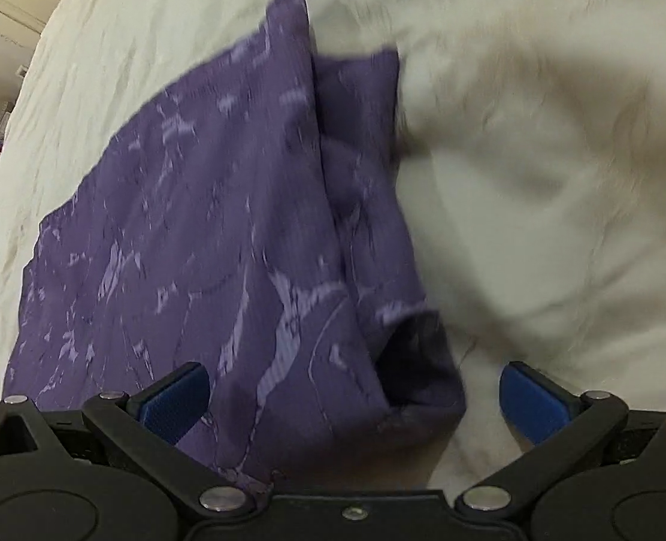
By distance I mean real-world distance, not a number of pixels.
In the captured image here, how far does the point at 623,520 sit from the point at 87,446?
3.92 inches

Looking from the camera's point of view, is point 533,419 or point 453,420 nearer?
point 533,419

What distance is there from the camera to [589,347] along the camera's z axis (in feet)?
0.380

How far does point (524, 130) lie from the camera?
142 mm

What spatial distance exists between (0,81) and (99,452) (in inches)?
80.18

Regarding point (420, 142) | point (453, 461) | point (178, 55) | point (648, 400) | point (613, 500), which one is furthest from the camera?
point (178, 55)

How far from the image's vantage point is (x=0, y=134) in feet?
4.409

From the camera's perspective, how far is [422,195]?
16.8cm

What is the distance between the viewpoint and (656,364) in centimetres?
10.1

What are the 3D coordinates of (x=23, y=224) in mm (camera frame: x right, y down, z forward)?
(-482, -71, 567)

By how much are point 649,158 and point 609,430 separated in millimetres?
89

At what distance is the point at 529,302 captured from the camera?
0.131m

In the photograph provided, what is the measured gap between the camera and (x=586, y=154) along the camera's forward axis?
0.413ft

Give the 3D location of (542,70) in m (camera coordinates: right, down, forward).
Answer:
(0.075, -0.073, 0.137)

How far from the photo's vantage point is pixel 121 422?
0.255ft

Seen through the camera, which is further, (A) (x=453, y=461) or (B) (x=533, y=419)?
(A) (x=453, y=461)

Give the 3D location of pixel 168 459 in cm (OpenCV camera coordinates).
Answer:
(-2.8, 3.2, 6.7)

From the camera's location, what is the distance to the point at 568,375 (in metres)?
0.119

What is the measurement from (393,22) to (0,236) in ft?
2.642

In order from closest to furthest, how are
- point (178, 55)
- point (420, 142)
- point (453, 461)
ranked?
point (453, 461) → point (420, 142) → point (178, 55)

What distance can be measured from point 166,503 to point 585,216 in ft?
0.442

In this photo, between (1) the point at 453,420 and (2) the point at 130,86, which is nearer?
(1) the point at 453,420
